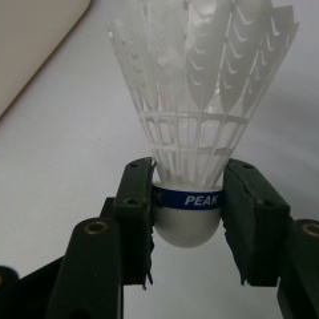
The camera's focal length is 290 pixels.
Prompt: Depth to the shuttlecock seen at (196, 100), please. No need to be exact. Use a full sentence.
Response: Looking through the camera, the shuttlecock seen at (196, 100) is about 3 in away.

Prompt: Estimate the distance from the camera to the surface at (262, 78). No need to be exact. Use a full sentence.
Response: Measured from the camera, the surface at (262, 78) is 3 in away.

Prompt: what is distance of the surface at (8, 206) to the camera
No need to be exact. Use a full sentence.
Response: The distance from the camera to the surface at (8, 206) is 10 in.

